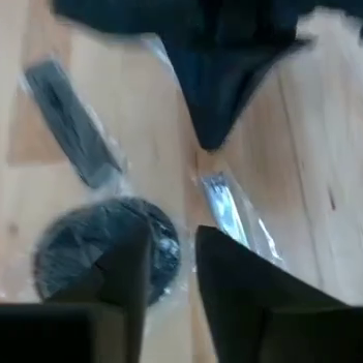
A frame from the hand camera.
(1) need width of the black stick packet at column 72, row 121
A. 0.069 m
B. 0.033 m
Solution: B. 0.033 m
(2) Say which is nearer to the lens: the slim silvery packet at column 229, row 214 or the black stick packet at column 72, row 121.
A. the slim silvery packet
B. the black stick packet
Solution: A. the slim silvery packet
